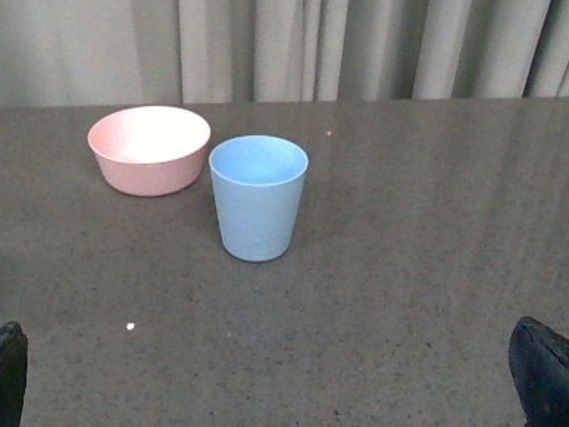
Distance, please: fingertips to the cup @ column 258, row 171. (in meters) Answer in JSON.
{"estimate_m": 0.397}

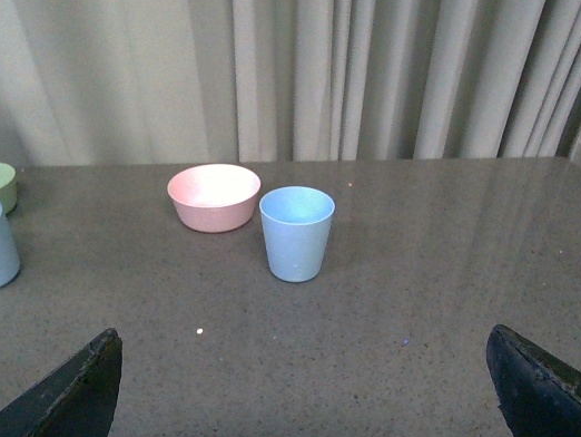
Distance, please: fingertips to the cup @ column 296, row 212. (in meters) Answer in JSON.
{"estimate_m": 0.396}

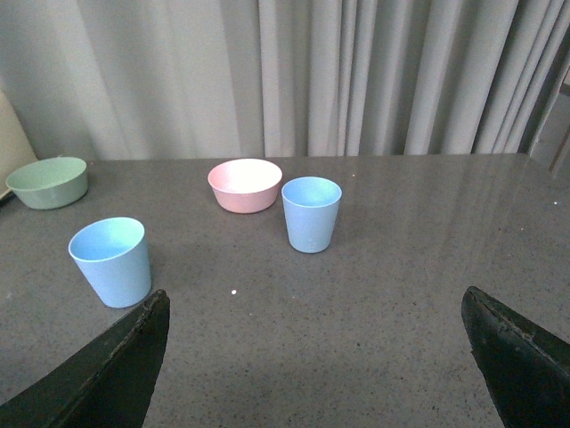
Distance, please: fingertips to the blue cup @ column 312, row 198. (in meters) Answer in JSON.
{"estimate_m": 0.396}

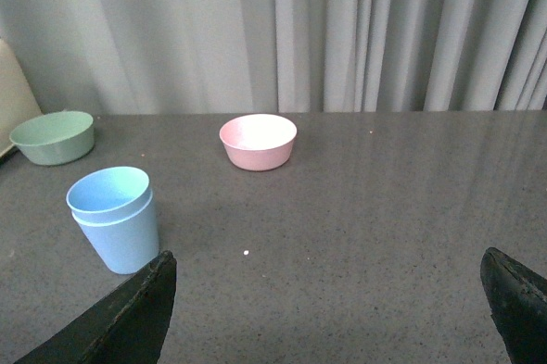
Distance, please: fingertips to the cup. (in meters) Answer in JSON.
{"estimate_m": 0.310}

